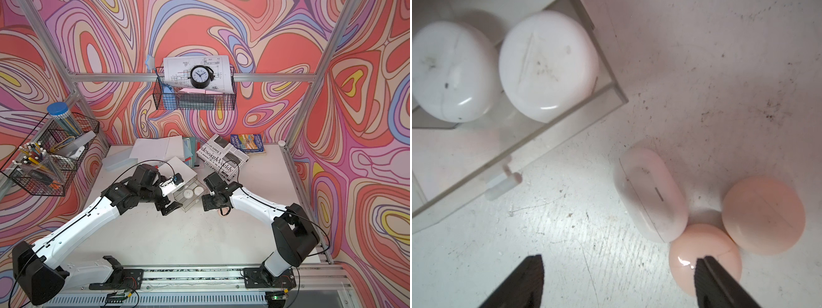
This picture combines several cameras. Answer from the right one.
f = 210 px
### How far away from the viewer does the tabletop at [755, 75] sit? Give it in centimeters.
14.6 cm.

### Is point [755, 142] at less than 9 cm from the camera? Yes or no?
No.

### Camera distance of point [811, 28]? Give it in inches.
Close to 5.4 in.

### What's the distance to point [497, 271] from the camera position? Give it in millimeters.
Maybe 197 mm.

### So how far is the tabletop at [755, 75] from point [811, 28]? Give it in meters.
Estimated: 0.045 m.

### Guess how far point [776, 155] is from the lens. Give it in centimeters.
14.7 cm or so.

